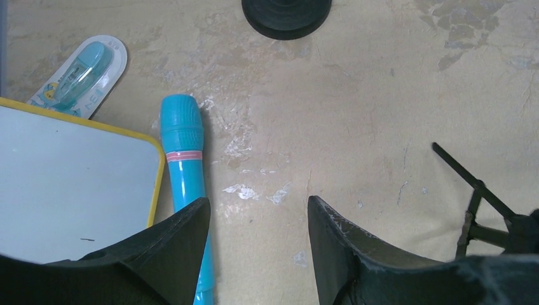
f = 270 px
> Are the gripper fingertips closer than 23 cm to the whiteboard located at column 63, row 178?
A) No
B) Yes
B)
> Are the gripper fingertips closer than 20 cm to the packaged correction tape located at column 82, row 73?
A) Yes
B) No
B)
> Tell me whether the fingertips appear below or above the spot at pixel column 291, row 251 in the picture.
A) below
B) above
B)
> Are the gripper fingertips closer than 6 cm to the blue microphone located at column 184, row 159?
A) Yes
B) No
B)
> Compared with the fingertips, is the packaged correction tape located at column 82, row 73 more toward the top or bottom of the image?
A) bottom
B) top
B)
